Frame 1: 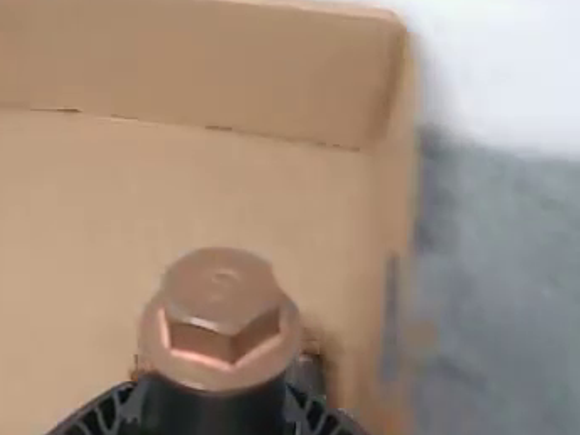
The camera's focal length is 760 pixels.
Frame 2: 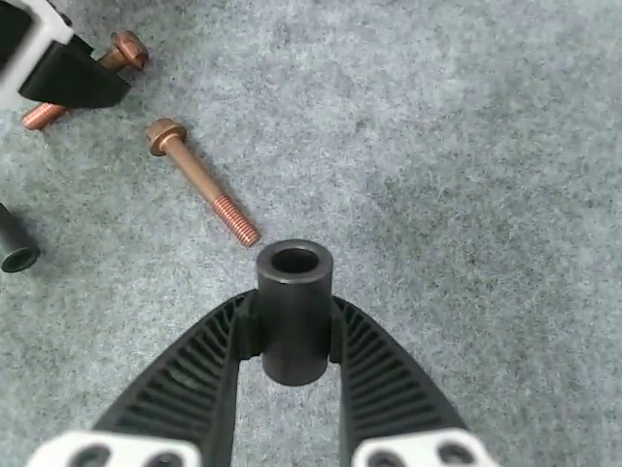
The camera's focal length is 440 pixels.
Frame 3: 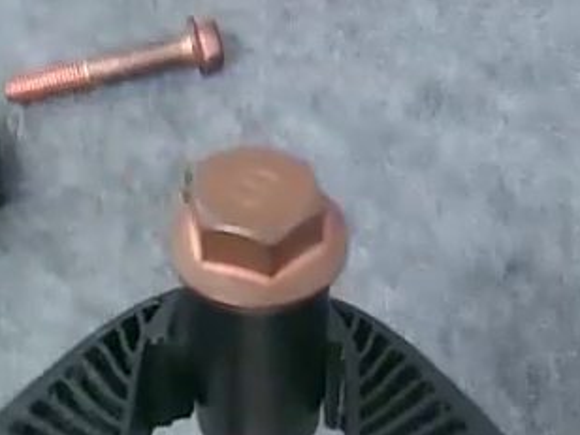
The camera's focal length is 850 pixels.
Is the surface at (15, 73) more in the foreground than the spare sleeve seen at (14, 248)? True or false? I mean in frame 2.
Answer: True.
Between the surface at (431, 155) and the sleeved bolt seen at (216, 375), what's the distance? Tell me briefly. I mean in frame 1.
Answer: Estimated: 0.238 metres.
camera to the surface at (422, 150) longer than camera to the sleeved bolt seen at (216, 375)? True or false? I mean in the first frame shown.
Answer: True.
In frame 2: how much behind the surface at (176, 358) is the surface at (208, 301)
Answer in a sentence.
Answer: Depth difference is 0.113 metres.
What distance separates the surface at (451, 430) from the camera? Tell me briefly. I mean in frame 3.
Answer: Roughly 0.100 metres.
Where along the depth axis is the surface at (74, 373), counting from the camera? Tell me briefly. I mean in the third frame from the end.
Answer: Depth: 0.255 metres.
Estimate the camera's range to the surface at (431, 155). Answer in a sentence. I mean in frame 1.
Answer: Its depth is about 0.324 metres.
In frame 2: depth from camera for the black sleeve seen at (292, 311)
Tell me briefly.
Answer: Looks like 0.108 metres.
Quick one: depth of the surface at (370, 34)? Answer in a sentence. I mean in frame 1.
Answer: The camera is 0.271 metres from the surface at (370, 34).
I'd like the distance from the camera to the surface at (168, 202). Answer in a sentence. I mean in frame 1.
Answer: It's about 0.295 metres away.
